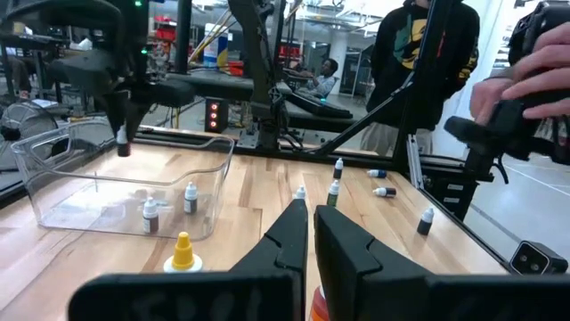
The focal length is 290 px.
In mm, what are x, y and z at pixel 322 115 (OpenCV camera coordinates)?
(94, -126, 765)

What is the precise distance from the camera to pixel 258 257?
0.064 m

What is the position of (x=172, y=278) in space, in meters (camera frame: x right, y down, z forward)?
(-0.014, 0.014, 0.035)

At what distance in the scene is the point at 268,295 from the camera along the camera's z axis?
3.5 centimetres

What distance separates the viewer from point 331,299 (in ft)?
0.257

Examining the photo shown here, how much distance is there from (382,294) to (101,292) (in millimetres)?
42

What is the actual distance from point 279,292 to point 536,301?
32 mm

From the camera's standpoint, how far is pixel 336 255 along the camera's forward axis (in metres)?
0.074

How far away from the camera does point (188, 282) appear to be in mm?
34

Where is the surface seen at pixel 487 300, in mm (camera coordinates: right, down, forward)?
(25, 17, 36)

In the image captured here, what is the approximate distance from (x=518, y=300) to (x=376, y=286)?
21mm

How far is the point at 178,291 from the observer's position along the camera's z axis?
0.035 metres

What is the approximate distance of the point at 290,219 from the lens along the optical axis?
0.086 meters

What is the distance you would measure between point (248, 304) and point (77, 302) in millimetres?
21

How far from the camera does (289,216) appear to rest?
0.089 m

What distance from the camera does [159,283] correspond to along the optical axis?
34mm
